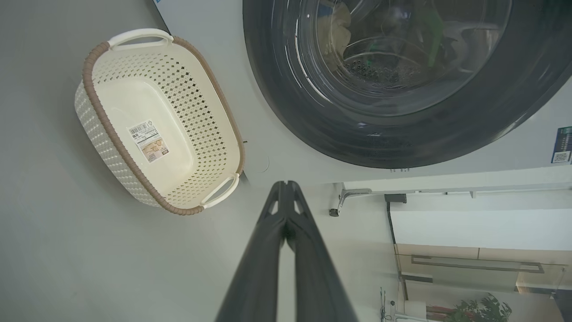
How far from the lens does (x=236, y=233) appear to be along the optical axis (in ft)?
2.153

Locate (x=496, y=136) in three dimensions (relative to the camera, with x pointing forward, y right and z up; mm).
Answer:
(323, 321, 30)

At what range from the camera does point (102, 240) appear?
377mm

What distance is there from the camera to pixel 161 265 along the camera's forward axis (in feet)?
1.501

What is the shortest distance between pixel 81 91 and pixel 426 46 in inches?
21.99

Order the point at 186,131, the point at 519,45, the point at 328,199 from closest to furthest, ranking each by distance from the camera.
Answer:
the point at 519,45 → the point at 186,131 → the point at 328,199

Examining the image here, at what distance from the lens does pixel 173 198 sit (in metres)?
0.439

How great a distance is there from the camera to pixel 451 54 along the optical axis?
13.77 inches

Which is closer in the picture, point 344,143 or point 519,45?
point 519,45

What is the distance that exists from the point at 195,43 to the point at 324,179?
17.47 inches

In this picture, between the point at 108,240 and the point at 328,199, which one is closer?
the point at 108,240

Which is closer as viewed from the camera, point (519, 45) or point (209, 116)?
point (519, 45)

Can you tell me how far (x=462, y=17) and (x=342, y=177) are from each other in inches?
14.25

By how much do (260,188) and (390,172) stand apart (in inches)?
17.65

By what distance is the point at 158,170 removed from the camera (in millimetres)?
468

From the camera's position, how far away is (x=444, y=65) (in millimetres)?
361

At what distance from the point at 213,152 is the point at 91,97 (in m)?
0.267

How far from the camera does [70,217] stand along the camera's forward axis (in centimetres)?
34.5

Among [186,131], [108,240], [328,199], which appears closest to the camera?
[108,240]

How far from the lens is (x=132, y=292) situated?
406mm

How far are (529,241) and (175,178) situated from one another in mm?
4649

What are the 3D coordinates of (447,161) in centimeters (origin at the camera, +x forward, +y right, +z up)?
(39.3, 29.5, -1.0)

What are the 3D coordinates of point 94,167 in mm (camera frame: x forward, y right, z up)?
(381, -345, -21)
